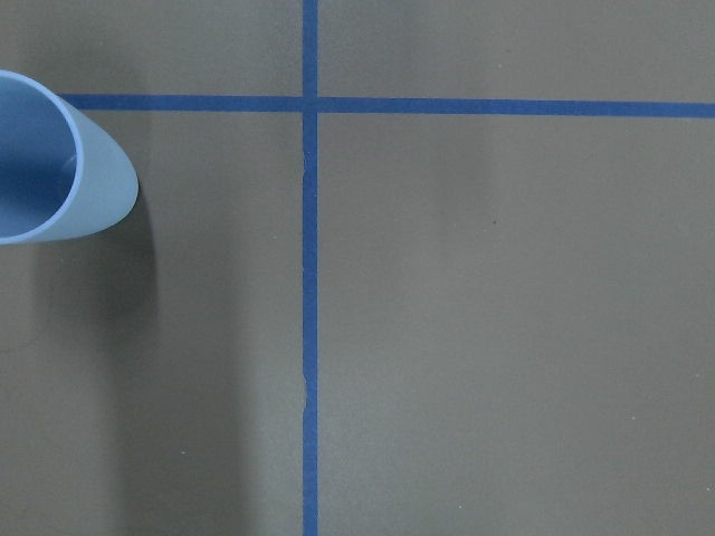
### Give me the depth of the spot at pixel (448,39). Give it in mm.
Somewhere near 348 millimeters.

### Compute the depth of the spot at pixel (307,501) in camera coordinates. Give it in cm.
The depth is 35.7 centimeters.

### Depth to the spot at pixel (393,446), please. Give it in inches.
It's roughly 14.1 inches from the lens.

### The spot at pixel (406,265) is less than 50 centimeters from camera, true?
Yes.

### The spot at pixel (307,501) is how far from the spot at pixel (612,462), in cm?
Roughly 21.9 centimeters in a straight line.

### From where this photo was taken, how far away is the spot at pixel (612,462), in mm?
I'd estimate 369 millimeters.

